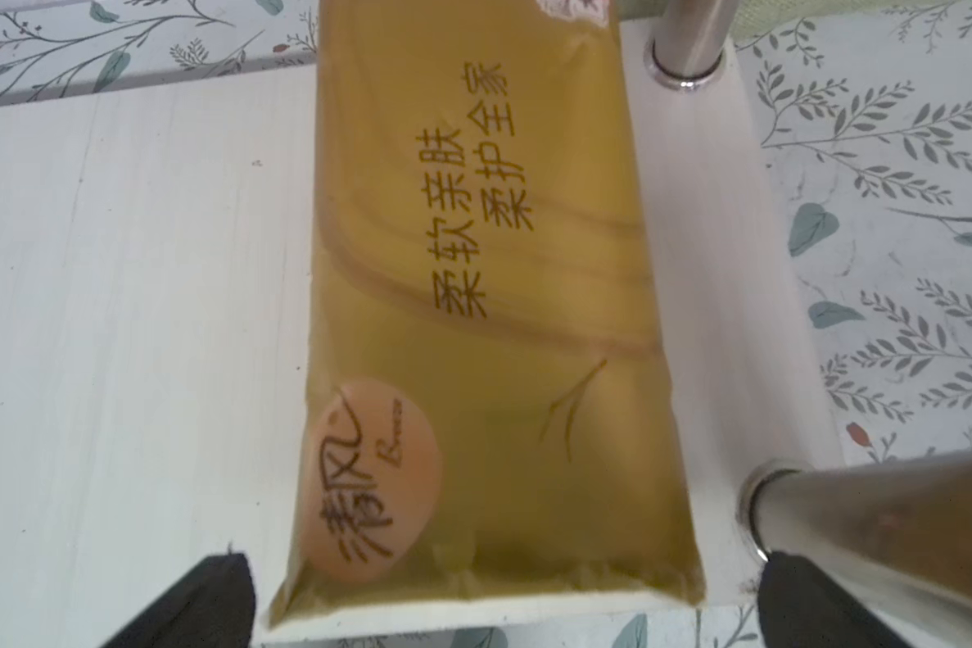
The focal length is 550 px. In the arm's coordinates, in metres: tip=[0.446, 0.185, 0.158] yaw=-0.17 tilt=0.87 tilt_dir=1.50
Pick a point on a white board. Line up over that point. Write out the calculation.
White board: at (16, 289)
Where the gripper would land: (507, 592)
Offset right in the image ≈ -0.197 m
Offset up in the image ≈ 0.086 m
Image right, in the arm's axes = (cos(yaw), sin(yaw)) = (cos(-0.17), sin(-0.17)) = (0.986, -0.169)
Image up, in the arm's axes = (-sin(yaw), cos(yaw)) = (0.169, 0.986)
Move = offset right · image right + offset up · image up = -0.197 · (0.986, -0.169) + 0.086 · (0.169, 0.986) = (-0.180, 0.118) m
New position = tip + move = (0.446, 0.185) + (-0.180, 0.118) = (0.266, 0.303) m
Length of the move = √((-0.180)² + 0.118²) = 0.215 m
Lined up before the move (within 0.02 m)? 0.215 ≥ 0.02, so no
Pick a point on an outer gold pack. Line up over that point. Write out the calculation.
Outer gold pack: at (491, 473)
Where the gripper would land: (507, 592)
Offset right in the image ≈ -0.002 m
Offset up in the image ≈ 0.018 m
Image right, in the arm's axes = (cos(yaw), sin(yaw)) = (cos(-0.17), sin(-0.17)) = (0.986, -0.169)
Image up, in the arm's axes = (-sin(yaw), cos(yaw)) = (0.169, 0.986)
Move = offset right · image right + offset up · image up = -0.002 · (0.986, -0.169) + 0.018 · (0.169, 0.986) = (0.001, 0.018) m
New position = tip + move = (0.446, 0.185) + (0.001, 0.018) = (0.447, 0.203) m
Length of the move = √(0.001² + 0.018²) = 0.018 m
Lined up before the move (within 0.02 m)? 0.018 < 0.02, so yes
